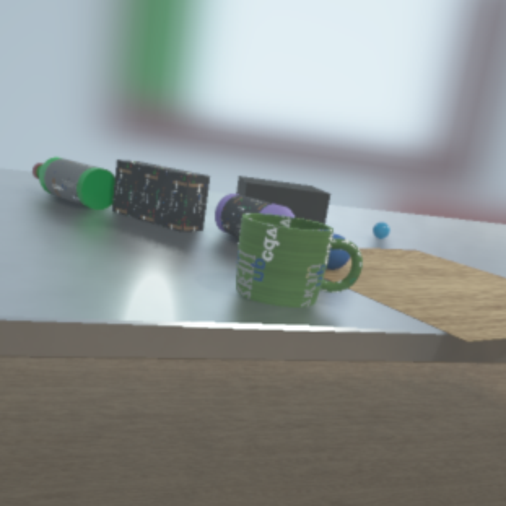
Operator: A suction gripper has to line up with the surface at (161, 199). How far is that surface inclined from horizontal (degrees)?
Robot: Approximately 90°
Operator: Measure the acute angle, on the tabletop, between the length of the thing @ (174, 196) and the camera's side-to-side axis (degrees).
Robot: Approximately 39°
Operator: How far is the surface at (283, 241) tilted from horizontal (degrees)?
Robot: Approximately 90°
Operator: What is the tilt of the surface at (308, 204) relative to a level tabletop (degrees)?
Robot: Approximately 90°
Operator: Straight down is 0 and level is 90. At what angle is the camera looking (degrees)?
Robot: Approximately 79°
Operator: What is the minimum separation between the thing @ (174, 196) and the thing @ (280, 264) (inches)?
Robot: Approximately 9.8 in
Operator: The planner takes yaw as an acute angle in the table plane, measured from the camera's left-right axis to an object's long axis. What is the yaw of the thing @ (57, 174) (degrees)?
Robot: Approximately 45°
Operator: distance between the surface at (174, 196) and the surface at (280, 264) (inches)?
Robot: Approximately 13.6 in
